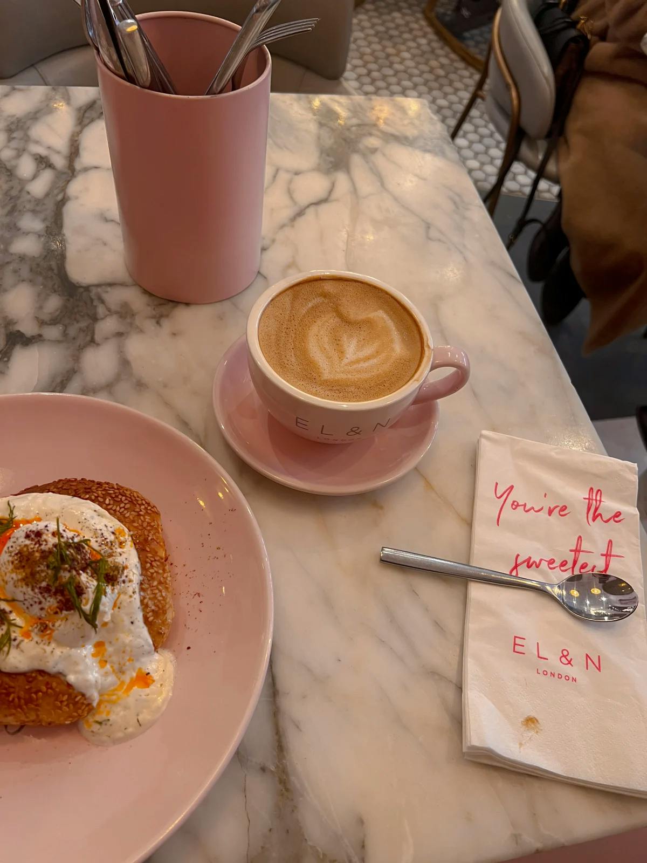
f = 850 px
**Question:** What's the 3D distance the silver teaspoon @ [566, 592] to the pink ceramic cutlery holder @ [191, 162], in cm? Reply in plain English.
**Answer:** Straight-line distance, the silver teaspoon @ [566, 592] to the pink ceramic cutlery holder @ [191, 162]: 31.8 cm.

**Question:** Tell me the distance between the pink saucer @ [308, 453] and the spot at pixel [78, 440]. Measure in cm. Answer in a sentence.
**Answer:** Measured point to point, the pink saucer @ [308, 453] and the spot at pixel [78, 440] are 13.1 cm apart.

**Question:** Depth reading at the pink saucer @ [308, 453], in cm? Answer in a sentence.
**Answer:** The estimated depth of the pink saucer @ [308, 453] from the camera is 50.3 cm.

**Question:** Can you tell how far the silver teaspoon @ [566, 592] is from the camera, in cm? Answer in a sentence.
**Answer:** Along the camera's viewing axis, the silver teaspoon @ [566, 592] is 46.3 cm out.

**Question:** does the camera sit more than 30 cm from the pink ceramic cutlery holder @ [191, 162]
(Y/N)
**Answer:** Y

**Question:** How far is the spot at pixel [15, 166] from me, looking through this camera, in cm? Answer in a sentence.
**Answer:** Looking through the camera, the spot at pixel [15, 166] is about 63.8 cm away.

**Question:** What is the depth value of the spot at pixel [78, 440], in cm? Answer in a sentence.
**Answer:** Relative to the camera, the spot at pixel [78, 440] sits at a depth of 46.6 cm.

**Question:** How far does the spot at pixel [31, 407] lie from the point of view of this shot, in cm? Answer in a sentence.
**Answer:** Along the camera's viewing axis, the spot at pixel [31, 407] is 46.0 cm out.

